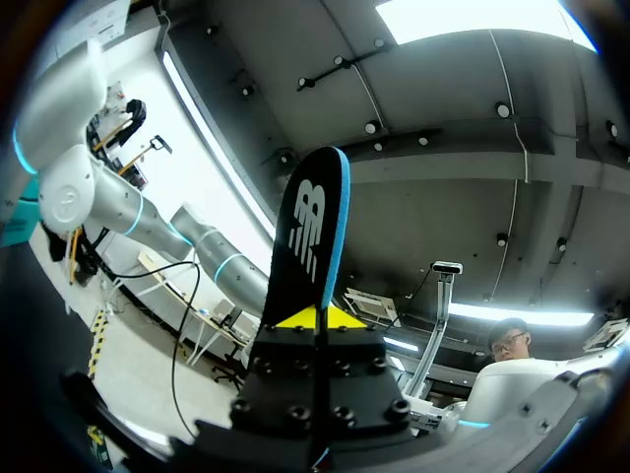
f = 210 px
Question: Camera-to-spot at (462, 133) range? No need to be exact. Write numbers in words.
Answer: one hundred forty-four centimetres

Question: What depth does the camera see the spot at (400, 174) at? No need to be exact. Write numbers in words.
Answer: one hundred ninety-eight centimetres

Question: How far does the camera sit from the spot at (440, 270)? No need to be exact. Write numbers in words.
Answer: fifty-one centimetres

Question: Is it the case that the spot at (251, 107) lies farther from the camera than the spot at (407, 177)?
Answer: yep

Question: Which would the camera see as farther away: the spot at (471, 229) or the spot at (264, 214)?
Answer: the spot at (264, 214)

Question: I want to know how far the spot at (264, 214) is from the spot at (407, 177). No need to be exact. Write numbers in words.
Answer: two hundred thirteen centimetres

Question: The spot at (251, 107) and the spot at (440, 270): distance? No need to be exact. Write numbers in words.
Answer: three hundred thirty-three centimetres

